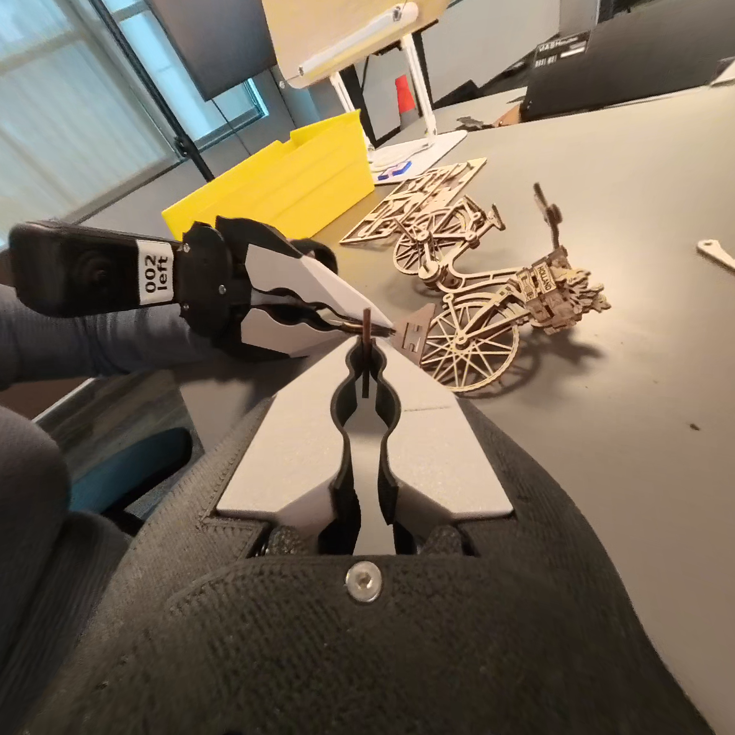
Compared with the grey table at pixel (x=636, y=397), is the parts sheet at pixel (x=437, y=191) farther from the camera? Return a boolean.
True

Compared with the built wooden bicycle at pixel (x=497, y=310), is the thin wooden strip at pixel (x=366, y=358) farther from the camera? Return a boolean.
False

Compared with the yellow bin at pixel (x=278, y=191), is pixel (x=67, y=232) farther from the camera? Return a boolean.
False

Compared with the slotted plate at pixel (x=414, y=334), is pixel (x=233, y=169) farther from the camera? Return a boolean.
True

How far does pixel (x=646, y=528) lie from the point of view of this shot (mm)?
~118 millimeters.

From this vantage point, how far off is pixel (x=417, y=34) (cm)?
~141.6 centimeters.

